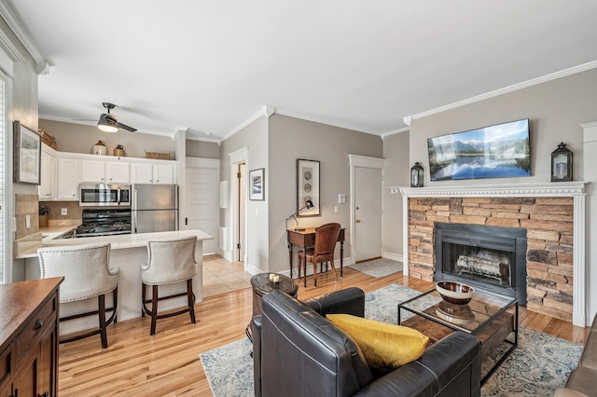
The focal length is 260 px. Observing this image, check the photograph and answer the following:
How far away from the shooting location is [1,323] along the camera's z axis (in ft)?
3.19

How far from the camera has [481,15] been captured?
1956mm

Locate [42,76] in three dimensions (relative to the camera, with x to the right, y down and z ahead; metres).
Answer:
(-2.98, -1.41, 2.98)

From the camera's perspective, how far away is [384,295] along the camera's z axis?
342cm

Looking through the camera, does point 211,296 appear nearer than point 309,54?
No

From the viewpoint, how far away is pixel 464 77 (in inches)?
117

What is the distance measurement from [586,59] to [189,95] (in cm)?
442

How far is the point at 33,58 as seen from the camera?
7.86 feet

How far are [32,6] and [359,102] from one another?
3401mm

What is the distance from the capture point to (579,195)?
8.64 ft

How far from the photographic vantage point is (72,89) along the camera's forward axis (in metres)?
3.27

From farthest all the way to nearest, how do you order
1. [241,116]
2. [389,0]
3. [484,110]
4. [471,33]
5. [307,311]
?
[241,116] → [484,110] → [471,33] → [389,0] → [307,311]

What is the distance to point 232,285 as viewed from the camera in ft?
12.6

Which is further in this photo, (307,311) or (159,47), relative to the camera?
(159,47)

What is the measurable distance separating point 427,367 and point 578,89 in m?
3.52

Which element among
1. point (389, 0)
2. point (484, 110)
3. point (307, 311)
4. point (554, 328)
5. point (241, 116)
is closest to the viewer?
point (307, 311)

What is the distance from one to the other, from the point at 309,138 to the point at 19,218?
3.57 m

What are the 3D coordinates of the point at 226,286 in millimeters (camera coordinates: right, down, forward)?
(-1067, 1301, 3787)

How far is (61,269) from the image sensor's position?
2121mm

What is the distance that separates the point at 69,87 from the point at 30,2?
5.47 ft

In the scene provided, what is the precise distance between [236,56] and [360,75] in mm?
1367

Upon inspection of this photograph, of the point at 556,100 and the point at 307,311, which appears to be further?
the point at 556,100

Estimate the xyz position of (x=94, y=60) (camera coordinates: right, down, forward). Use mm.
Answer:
(-2032, -1381, 2559)
